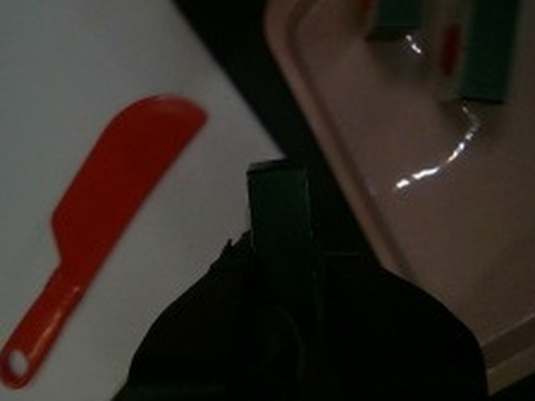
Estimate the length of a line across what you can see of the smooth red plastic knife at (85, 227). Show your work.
Physical span ≈ 18.2 cm
Opposite edges: (0, 355), (174, 96)
Span in pixels = √((174 - 0)² + (355 - 96)²) = 312 px
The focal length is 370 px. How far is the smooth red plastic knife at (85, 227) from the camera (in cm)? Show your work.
Distance from the camera = focal length × physical span / span in pixels = 370 × 18.2 / 312 = 21.6 cm
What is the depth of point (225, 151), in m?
0.216
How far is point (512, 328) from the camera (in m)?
0.218
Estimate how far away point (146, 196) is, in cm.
22.4
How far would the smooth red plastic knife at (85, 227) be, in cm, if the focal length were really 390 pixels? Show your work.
Distance from the camera = focal length × physical span / span in pixels = 390 × 18.2 / 312 = 22.8 cm
